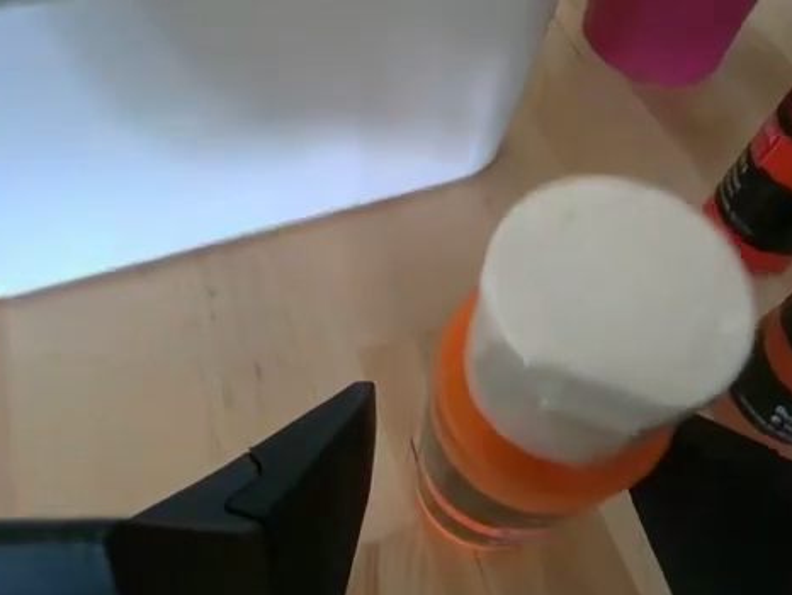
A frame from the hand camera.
[request] What planar nudge makes the fingers point straight at the upright orange paint bottle at (578, 364)?
[reply] Right: 0.2 centimeters, then up: 3.4 centimeters
